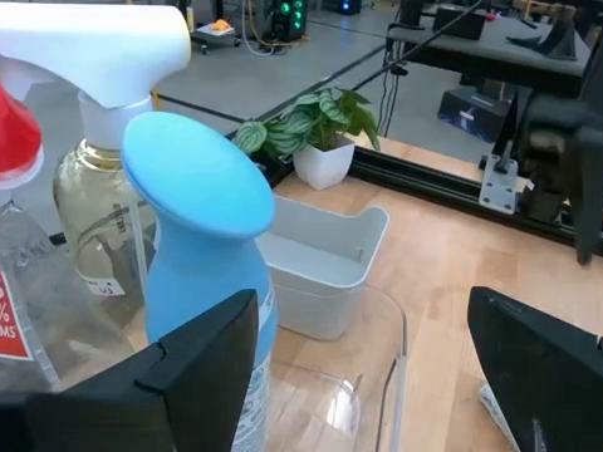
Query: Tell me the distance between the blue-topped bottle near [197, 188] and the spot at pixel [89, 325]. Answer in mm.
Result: About 114 mm.
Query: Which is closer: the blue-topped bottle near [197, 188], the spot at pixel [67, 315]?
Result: The blue-topped bottle near [197, 188].
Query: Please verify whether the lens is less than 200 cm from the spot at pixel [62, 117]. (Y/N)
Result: N.
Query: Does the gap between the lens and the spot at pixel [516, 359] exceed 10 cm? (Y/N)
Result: N.
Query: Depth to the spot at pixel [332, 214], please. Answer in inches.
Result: About 18.2 in.
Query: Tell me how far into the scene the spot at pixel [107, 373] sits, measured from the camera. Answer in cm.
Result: About 6.5 cm.
